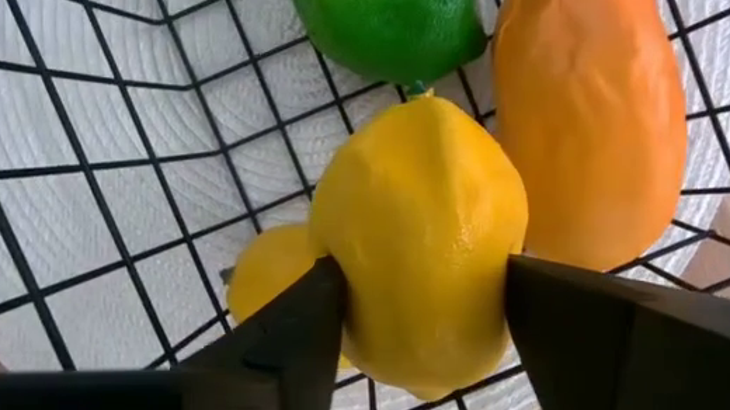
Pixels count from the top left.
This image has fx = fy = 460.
<question>Find which of the spot at pixel (x=10, y=285) and the spot at pixel (x=555, y=135) lies farther from the camera.
[A] the spot at pixel (x=555, y=135)
[B] the spot at pixel (x=10, y=285)</question>
<answer>B</answer>
<question>I'm trying to tell which is farther from the camera, the spot at pixel (x=118, y=37) or the spot at pixel (x=389, y=329).
[A] the spot at pixel (x=118, y=37)
[B] the spot at pixel (x=389, y=329)</question>
<answer>A</answer>
<question>How much distance separates the camera from the spot at pixel (x=379, y=369)?
[A] 0.160 m
[B] 0.101 m
[C] 0.064 m</question>
<answer>B</answer>
<question>From where this photo was taken, how far away is the spot at pixel (x=280, y=10)?
[A] 0.187 m
[B] 0.040 m
[C] 0.086 m</question>
<answer>A</answer>
